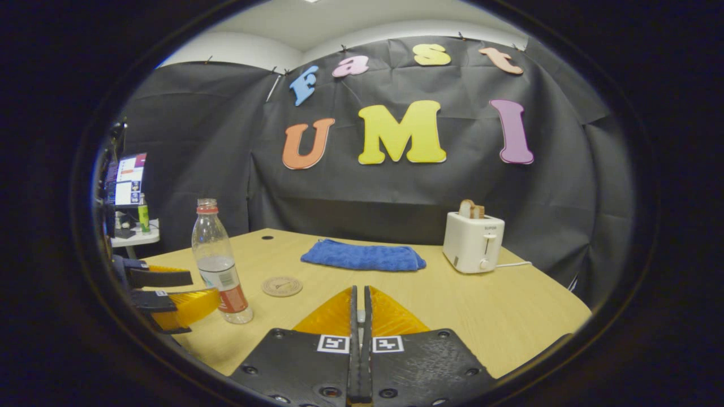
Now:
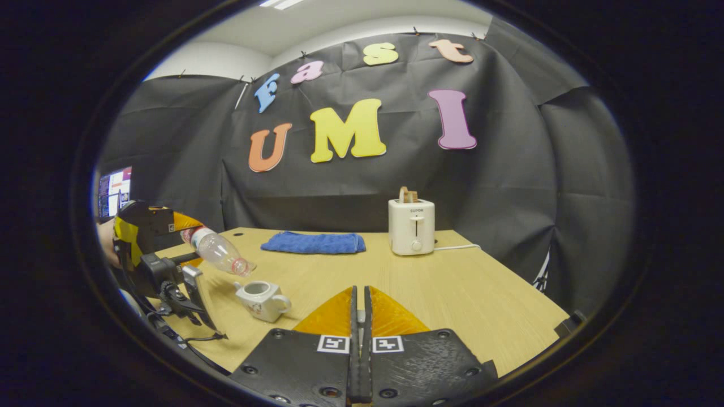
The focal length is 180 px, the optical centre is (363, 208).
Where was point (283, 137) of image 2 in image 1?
[324, 133]
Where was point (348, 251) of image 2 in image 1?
[410, 269]
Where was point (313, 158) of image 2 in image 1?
[361, 159]
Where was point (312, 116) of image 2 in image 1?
[361, 113]
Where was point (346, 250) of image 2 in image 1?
[407, 267]
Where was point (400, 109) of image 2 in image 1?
[459, 115]
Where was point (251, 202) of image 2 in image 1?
[283, 201]
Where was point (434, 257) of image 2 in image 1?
[495, 275]
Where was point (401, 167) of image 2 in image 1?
[461, 178]
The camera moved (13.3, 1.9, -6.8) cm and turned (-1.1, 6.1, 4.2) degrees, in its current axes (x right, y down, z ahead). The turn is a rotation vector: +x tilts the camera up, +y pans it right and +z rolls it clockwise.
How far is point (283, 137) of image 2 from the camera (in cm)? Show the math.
Match in image 1: (324, 133)
Lens distortion: too large to triangulate
Depth by eye ≈ 85.6 cm
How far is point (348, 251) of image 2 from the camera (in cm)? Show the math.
Match in image 1: (410, 269)
Lens distortion: too large to triangulate
Depth by eye ≈ 53.0 cm
